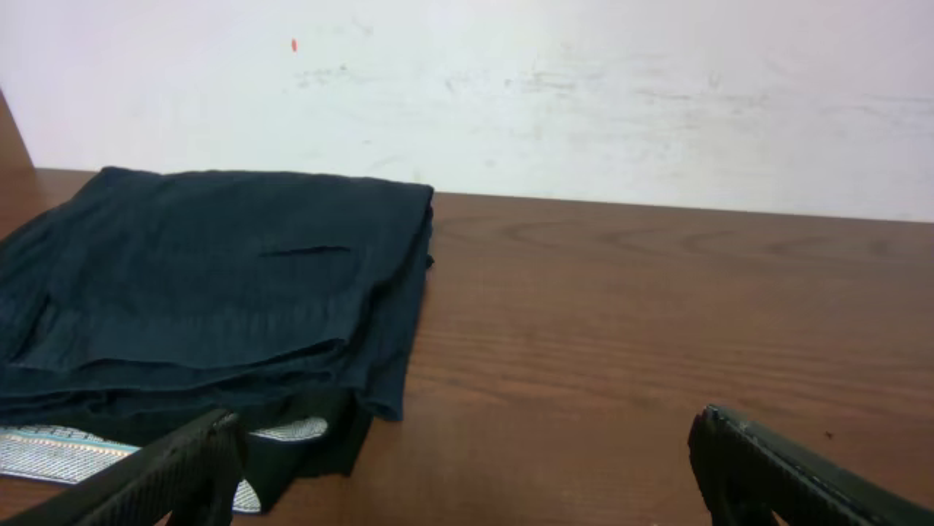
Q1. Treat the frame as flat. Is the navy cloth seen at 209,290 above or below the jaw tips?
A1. above

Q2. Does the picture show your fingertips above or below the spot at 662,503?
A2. above

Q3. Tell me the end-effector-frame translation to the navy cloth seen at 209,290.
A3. left by 171 mm / down by 80 mm / forward by 200 mm

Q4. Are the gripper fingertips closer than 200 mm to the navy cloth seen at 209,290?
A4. no

